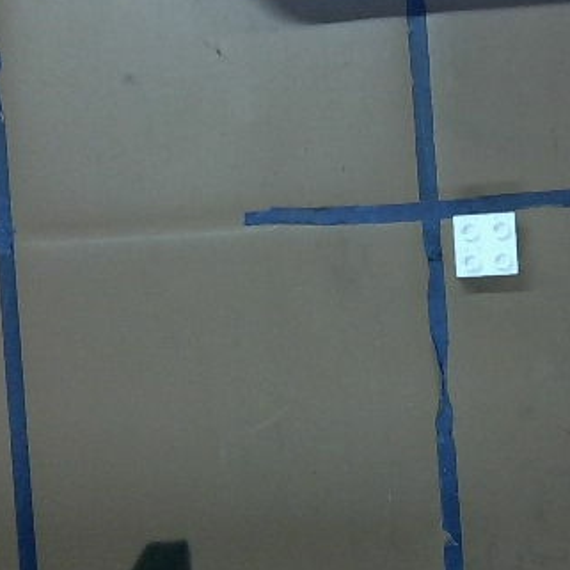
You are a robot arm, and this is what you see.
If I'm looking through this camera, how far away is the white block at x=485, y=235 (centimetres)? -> About 42.5 centimetres
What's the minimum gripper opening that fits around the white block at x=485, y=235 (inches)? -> About 1.2 inches
